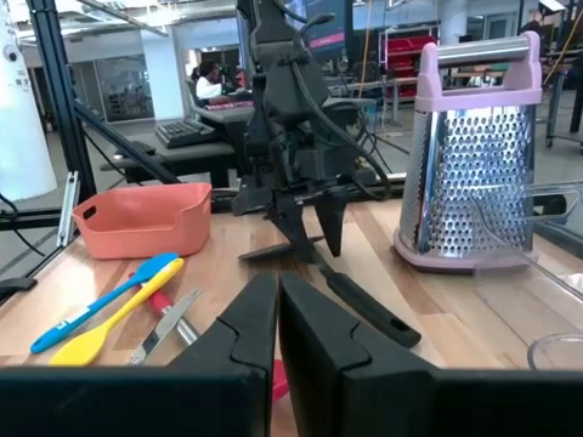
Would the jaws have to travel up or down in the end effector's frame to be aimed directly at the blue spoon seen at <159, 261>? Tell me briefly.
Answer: It's down in the gripper's frame.
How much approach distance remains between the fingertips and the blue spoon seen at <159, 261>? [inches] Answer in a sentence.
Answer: To be level with the blue spoon seen at <159, 261>, the gripper must still advance 14.5 inches.
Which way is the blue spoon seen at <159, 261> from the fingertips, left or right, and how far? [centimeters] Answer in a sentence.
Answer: Measured left/right from the fingertips, the blue spoon seen at <159, 261> sits 11.7 centimeters left.
